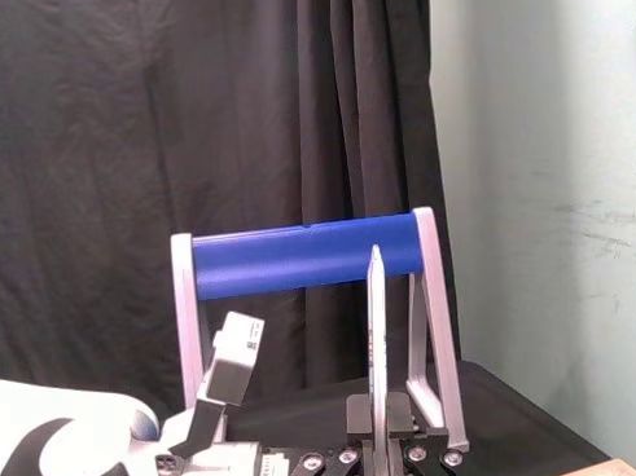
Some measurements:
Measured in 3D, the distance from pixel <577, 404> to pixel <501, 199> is 0.455 m.
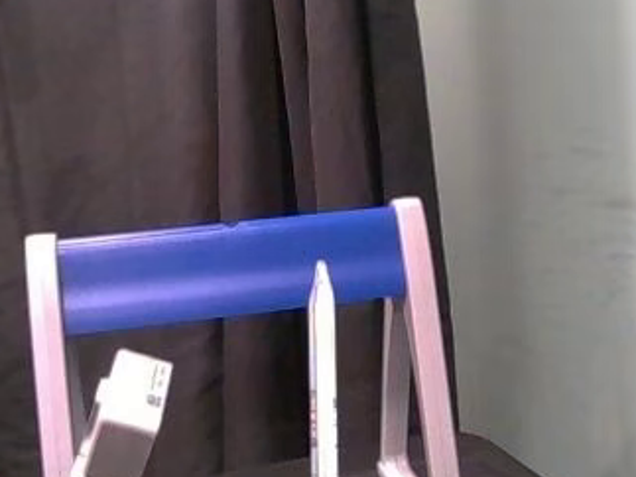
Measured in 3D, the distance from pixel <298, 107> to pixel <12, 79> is 0.489 m.
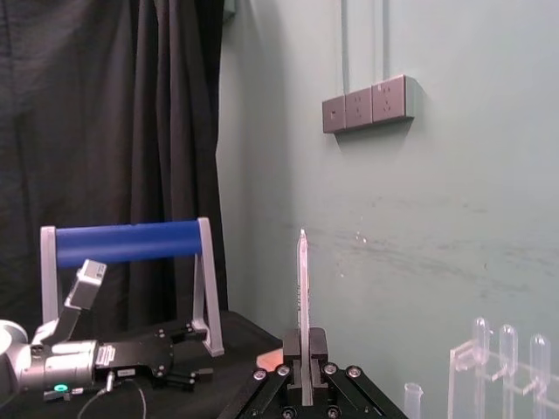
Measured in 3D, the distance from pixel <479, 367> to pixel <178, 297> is 0.905 m.
